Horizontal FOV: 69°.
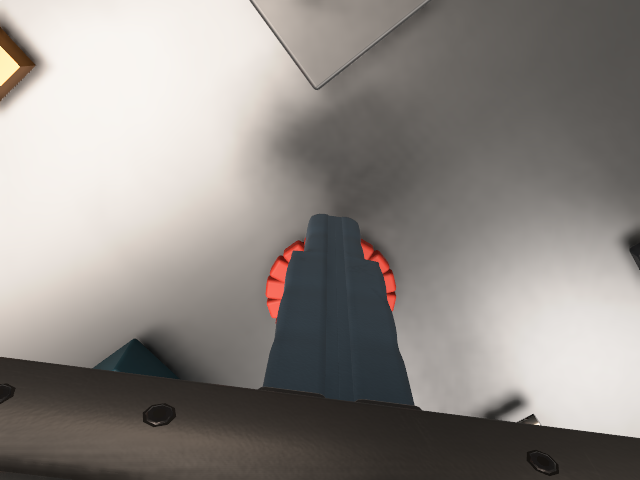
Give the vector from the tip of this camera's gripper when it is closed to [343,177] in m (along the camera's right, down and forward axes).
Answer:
(0.007, -0.031, 0.022)

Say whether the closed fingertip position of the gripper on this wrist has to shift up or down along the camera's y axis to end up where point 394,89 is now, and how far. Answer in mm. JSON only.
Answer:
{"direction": "up", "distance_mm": 70}

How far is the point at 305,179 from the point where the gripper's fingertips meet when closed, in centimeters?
4.0

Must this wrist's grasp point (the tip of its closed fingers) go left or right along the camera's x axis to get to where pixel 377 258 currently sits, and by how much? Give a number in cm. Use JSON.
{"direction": "right", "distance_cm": 2.5}

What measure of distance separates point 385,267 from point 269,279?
6.1 cm

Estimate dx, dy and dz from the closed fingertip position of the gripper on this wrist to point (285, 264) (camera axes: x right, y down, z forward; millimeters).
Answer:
(-23, 12, 32)

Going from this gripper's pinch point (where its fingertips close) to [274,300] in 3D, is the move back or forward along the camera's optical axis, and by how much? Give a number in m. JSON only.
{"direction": "forward", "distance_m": 0.041}

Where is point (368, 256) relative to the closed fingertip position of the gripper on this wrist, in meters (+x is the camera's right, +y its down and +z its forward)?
(0.020, 0.008, 0.030)

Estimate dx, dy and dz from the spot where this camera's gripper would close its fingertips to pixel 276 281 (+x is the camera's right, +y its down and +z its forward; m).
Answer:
(-0.028, 0.022, 0.037)

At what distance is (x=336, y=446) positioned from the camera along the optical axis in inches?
2.69

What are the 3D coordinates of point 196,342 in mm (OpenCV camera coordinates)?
(-72, 59, 269)

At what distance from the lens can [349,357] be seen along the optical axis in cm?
10.8

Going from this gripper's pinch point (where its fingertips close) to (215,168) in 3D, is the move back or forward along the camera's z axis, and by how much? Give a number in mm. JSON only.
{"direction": "forward", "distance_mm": 20}

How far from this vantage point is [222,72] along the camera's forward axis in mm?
211

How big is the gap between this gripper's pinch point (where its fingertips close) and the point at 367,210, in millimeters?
38

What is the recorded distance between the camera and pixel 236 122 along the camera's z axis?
220 millimetres

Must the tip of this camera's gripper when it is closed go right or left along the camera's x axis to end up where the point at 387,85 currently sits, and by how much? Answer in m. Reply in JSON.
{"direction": "right", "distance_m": 0.026}

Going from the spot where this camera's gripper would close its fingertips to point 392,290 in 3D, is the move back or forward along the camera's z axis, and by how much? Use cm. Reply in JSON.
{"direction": "forward", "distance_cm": 3.8}
